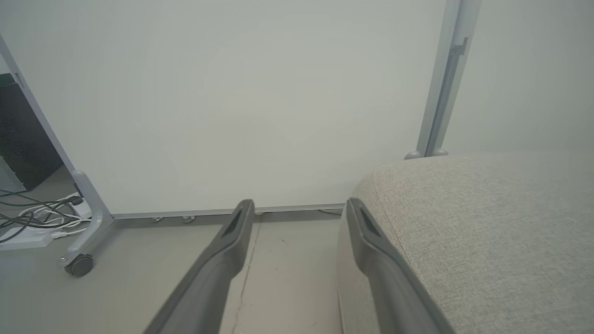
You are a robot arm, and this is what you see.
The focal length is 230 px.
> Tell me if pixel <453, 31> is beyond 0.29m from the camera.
Yes.
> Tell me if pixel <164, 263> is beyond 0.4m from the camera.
Yes.
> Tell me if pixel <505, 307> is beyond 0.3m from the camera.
No.
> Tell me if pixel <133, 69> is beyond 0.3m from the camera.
Yes.
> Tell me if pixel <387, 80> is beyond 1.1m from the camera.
No.
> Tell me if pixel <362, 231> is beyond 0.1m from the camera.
No.
